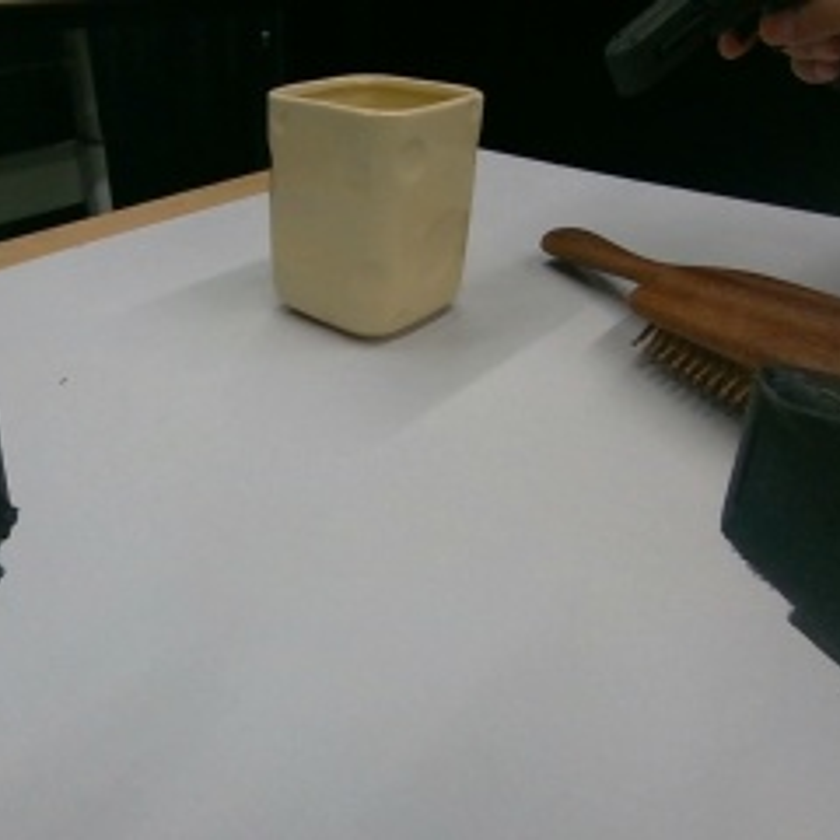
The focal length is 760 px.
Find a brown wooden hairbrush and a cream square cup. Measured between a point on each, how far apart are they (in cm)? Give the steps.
Brown wooden hairbrush: at (782, 323), depth ~ 31.1 cm
Cream square cup: at (376, 201), depth ~ 33.5 cm
Difference in the image plane ~ 17.5 cm
Depth difference = 33.5 - 31.1 = 2.4 cm
Distance = sqrt(difference in the image plane**2 + depth difference**2) = sqrt(17.5**2 + 2.4**2) = 17.7 cm
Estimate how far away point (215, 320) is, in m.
0.40
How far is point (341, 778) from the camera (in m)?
0.19
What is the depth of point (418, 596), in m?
0.24
